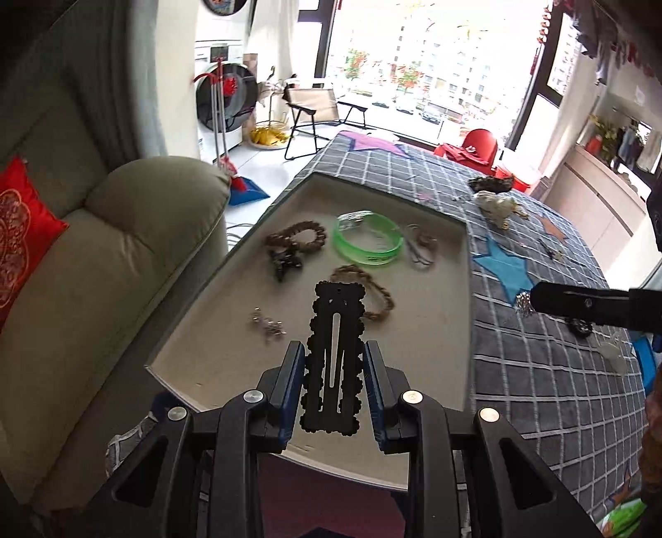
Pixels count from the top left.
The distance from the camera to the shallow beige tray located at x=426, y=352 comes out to 20.2 centimetres.
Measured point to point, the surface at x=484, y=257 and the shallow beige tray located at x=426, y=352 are 19.0 centimetres apart.
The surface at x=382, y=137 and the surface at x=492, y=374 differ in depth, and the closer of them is the surface at x=492, y=374.
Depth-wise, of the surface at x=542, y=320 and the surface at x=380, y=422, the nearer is the surface at x=380, y=422.
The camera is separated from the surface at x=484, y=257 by 30.6 centimetres.
